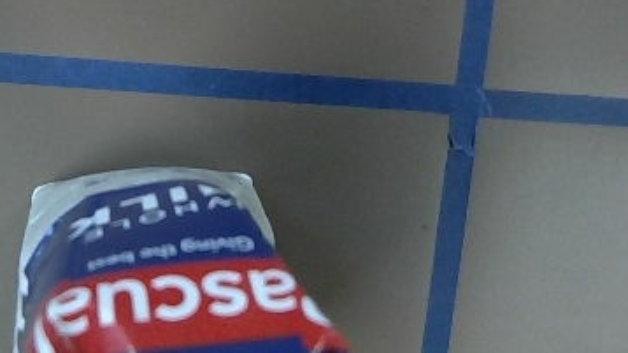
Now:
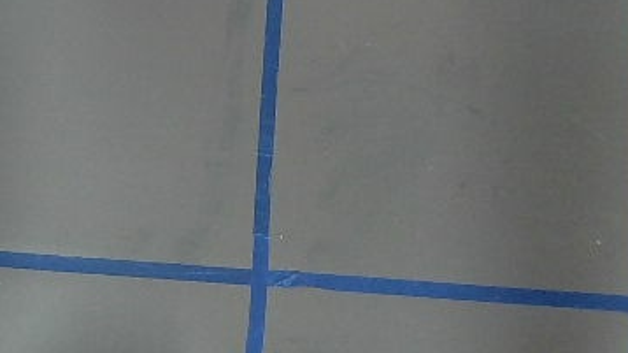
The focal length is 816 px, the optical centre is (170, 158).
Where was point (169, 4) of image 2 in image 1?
out of view
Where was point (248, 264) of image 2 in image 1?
out of view
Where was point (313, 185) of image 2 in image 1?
out of view
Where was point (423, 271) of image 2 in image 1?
[77, 39]
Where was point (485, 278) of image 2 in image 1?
[191, 52]
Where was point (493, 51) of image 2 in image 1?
out of view
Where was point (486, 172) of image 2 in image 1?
out of view
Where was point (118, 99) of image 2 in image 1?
out of view
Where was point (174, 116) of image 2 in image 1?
out of view
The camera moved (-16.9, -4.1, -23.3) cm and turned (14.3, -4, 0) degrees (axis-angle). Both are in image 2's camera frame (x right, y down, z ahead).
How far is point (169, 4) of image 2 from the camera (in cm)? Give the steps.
Same point in image 1: out of view, so can't triangulate
Depth ≈ 52.3 cm
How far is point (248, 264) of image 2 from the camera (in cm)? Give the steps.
Same point in image 1: out of view, so can't triangulate
Depth ≈ 50.8 cm
